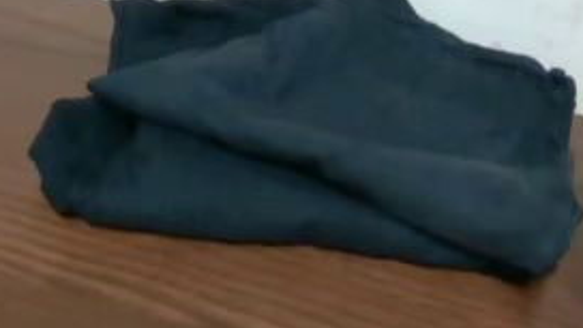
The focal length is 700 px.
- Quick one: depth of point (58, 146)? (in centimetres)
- 39.3cm.
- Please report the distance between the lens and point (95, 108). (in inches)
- 16.1in.
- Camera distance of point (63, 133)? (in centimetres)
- 39.6cm.
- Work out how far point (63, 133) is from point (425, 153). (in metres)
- 0.199m.
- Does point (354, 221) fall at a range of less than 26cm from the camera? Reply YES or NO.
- NO.
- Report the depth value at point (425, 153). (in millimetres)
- 382mm.
